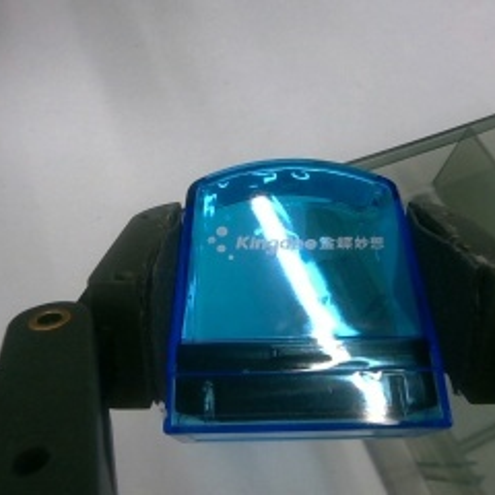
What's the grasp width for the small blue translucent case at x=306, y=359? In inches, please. My estimate is 1.9 inches.
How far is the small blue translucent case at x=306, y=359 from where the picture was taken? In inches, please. It's roughly 3.2 inches from the lens.
